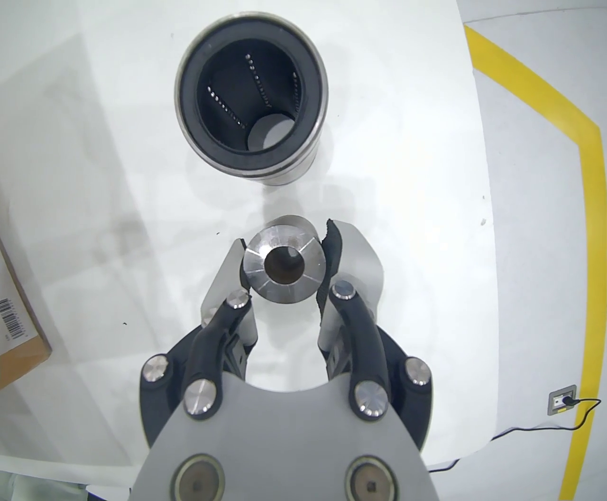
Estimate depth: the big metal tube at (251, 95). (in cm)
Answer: 10.6
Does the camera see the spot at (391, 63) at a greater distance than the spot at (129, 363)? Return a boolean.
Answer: false
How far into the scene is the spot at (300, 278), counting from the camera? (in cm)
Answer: 9.5
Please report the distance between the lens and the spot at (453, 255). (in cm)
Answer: 14.5
